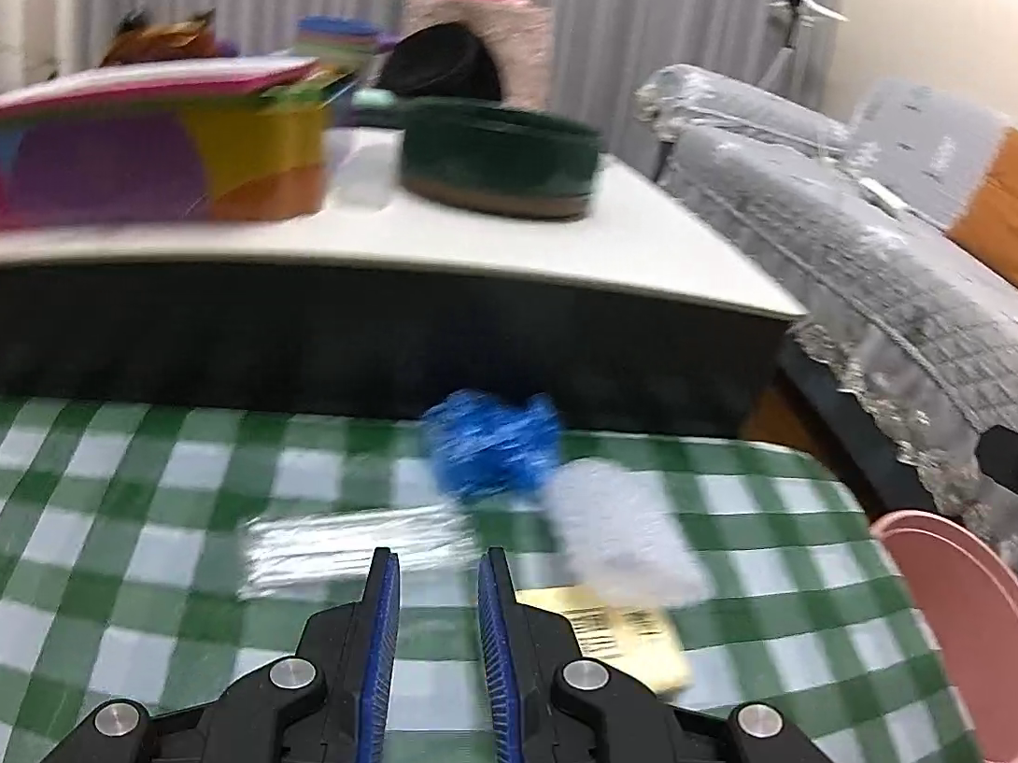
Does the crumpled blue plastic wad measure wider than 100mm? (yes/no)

no

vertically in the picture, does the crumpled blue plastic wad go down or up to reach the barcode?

down

